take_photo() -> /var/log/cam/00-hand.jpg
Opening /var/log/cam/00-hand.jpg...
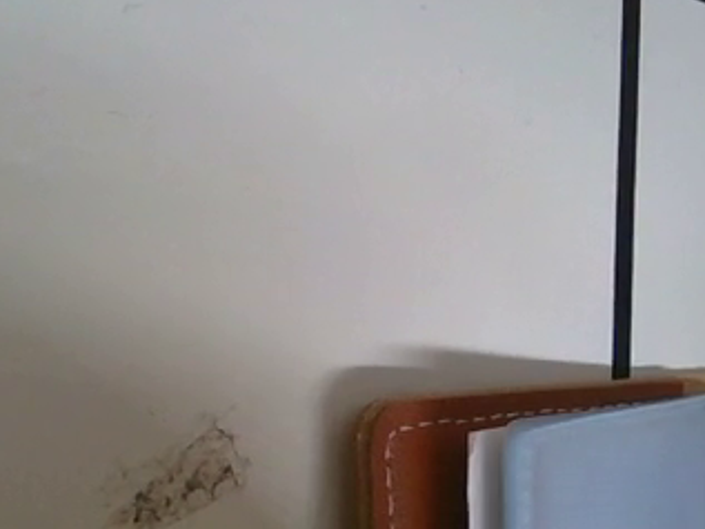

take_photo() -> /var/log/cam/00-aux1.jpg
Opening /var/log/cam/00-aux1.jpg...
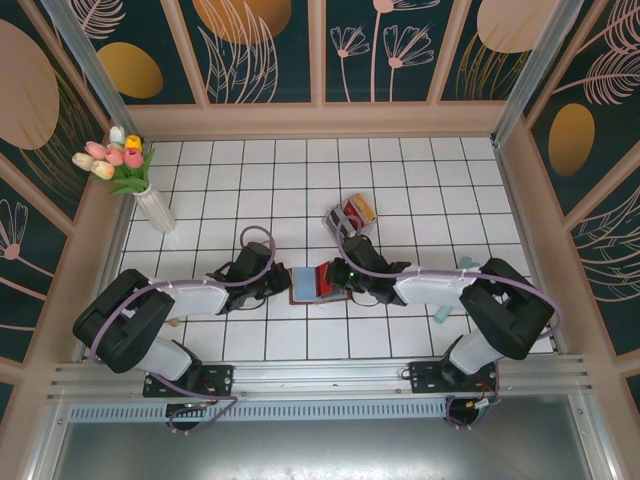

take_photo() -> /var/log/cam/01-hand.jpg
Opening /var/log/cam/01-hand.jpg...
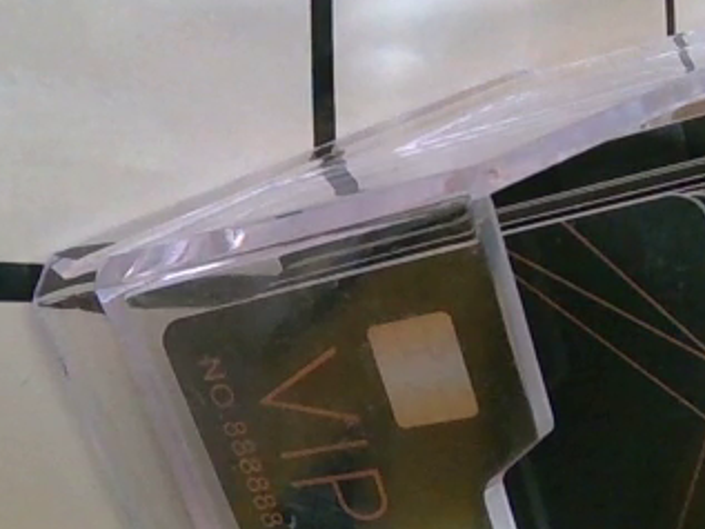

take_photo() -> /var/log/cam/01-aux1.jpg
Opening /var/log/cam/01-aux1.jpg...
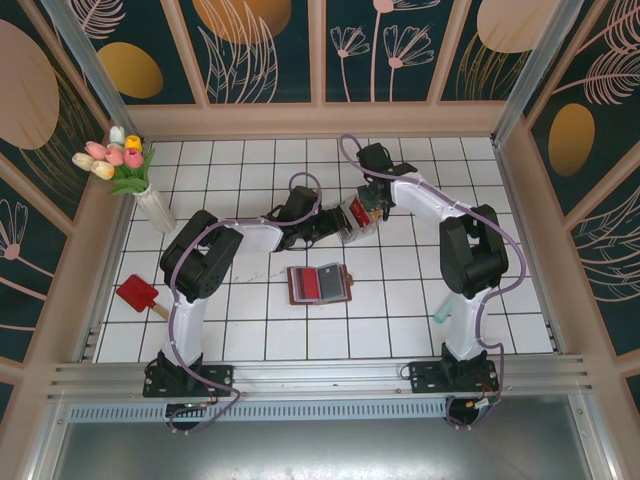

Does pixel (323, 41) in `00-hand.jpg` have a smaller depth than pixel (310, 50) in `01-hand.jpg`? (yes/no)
yes
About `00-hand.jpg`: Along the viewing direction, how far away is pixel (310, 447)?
94 mm
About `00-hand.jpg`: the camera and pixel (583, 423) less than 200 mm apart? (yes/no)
yes
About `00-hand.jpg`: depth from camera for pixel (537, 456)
104 mm
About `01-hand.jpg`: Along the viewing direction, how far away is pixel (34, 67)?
95 mm
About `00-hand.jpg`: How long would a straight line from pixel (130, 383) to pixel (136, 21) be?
35 mm
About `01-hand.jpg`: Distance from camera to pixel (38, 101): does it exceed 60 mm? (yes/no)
yes
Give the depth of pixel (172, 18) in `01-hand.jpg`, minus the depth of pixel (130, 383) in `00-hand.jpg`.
23 mm
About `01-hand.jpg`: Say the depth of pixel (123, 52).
102 mm
